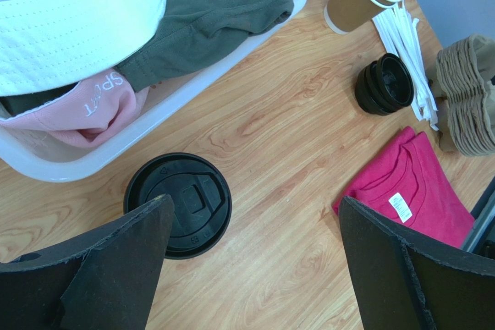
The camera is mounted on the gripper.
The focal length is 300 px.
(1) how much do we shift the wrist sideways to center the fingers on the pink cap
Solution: Left by 0.124 m.
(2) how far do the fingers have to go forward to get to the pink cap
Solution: Roughly 0.079 m.
